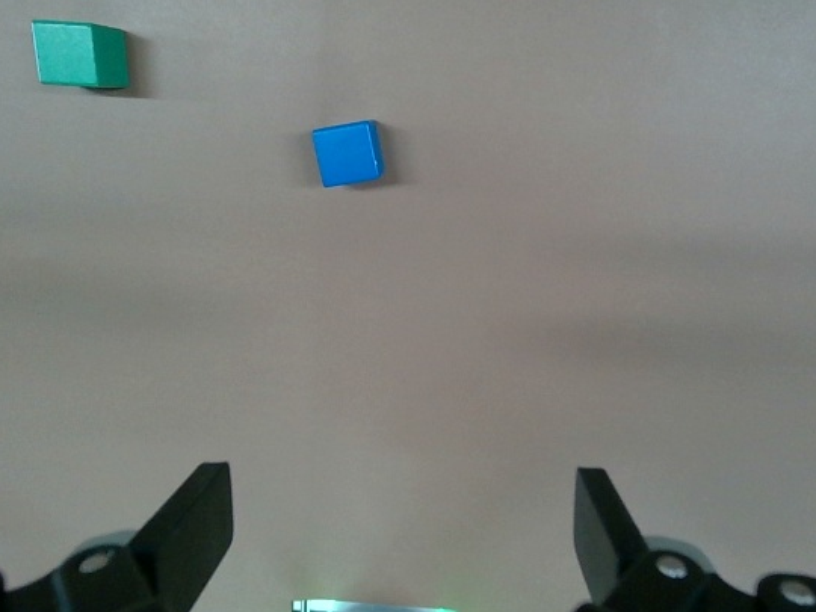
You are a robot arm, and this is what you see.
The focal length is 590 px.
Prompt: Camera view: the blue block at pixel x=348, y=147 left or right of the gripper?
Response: Left

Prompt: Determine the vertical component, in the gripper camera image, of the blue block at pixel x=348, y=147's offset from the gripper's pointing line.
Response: 12.1 cm up

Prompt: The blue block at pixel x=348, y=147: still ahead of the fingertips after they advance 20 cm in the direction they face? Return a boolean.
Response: True

